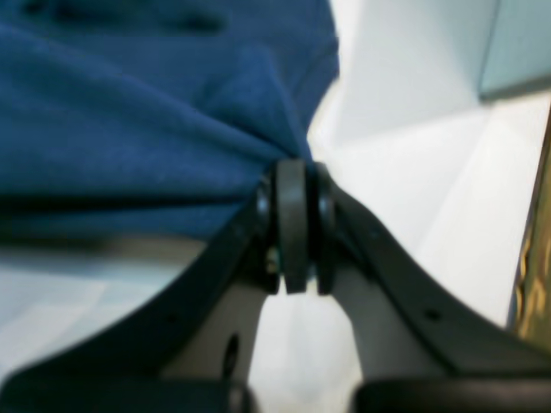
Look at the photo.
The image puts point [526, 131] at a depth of 28.0 cm.
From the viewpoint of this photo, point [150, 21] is 16.8 cm away.
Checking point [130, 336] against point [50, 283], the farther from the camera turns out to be point [50, 283].
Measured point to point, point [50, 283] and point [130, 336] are 15.2 cm apart.
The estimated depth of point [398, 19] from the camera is 22.9 cm.
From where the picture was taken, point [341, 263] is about 8.8 cm away.
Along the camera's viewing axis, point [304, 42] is 18.9 cm out.
